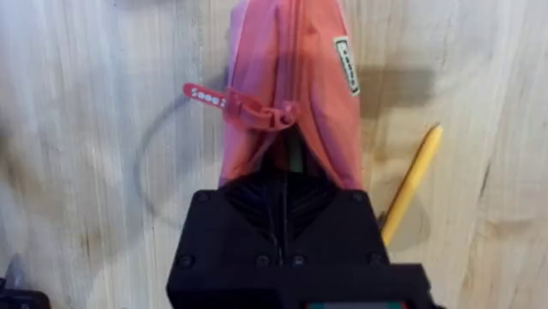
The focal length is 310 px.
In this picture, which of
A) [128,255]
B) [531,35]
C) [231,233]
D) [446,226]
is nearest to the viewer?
[231,233]

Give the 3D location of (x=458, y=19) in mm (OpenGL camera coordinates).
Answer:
(129, 93, -223)

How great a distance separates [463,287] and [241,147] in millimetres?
242

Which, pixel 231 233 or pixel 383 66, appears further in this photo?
pixel 383 66

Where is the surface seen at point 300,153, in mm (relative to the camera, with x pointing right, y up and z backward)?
(14, -2, -188)

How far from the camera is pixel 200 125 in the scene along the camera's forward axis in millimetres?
252

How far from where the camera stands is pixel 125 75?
0.244 metres

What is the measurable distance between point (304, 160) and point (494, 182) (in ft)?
0.561

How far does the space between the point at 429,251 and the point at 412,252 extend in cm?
1.4

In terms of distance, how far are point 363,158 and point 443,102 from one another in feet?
0.239

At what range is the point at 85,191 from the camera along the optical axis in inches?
10.71

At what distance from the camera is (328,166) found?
0.596 feet

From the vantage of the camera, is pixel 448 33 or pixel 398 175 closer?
pixel 448 33

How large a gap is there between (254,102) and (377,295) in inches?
4.57

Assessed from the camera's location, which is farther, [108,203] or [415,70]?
[108,203]

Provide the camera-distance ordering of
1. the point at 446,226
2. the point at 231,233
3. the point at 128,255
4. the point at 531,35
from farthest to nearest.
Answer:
the point at 128,255 > the point at 446,226 > the point at 531,35 > the point at 231,233

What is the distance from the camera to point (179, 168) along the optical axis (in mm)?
262

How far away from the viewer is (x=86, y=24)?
0.236 metres

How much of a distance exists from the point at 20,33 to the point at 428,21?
0.305 m

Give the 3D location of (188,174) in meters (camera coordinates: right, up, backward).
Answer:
(-0.075, -0.021, -0.263)

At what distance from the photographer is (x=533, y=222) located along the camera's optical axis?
258 millimetres

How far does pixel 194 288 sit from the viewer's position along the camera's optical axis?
3.99 inches

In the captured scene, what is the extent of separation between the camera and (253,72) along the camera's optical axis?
0.180 meters
